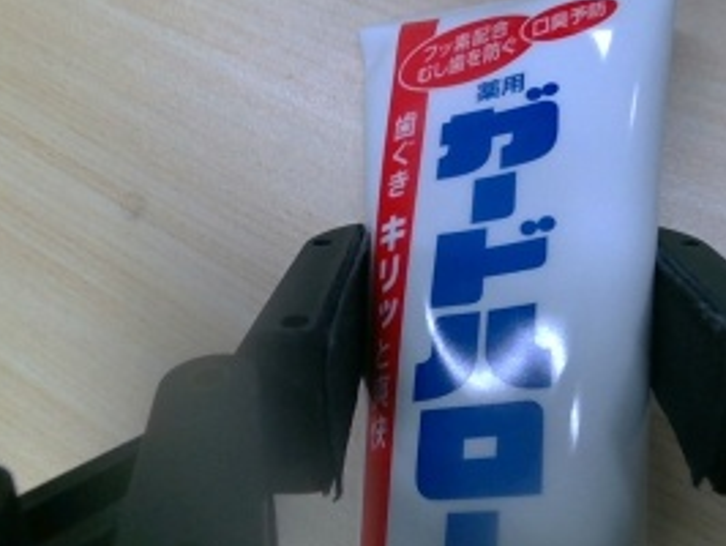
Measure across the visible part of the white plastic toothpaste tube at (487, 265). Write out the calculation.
Actual span: about 3.9 cm
Endpoints: (374, 265), (652, 266)
Apparent span = sqrt((652 - 374)^2 + (266 - 265)^2) = 278 px
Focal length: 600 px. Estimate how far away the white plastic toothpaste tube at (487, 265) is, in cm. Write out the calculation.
Depth = focal length * actual span / apparent span = 600 * 3.9 / 278 = 8.4 cm
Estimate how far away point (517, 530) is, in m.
0.07
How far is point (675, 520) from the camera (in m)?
0.10
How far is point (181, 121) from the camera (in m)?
0.13
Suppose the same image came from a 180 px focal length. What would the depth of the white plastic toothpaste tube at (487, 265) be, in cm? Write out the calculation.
Depth = focal length * actual span / apparent span = 180 * 3.9 / 278 = 2.5 cm
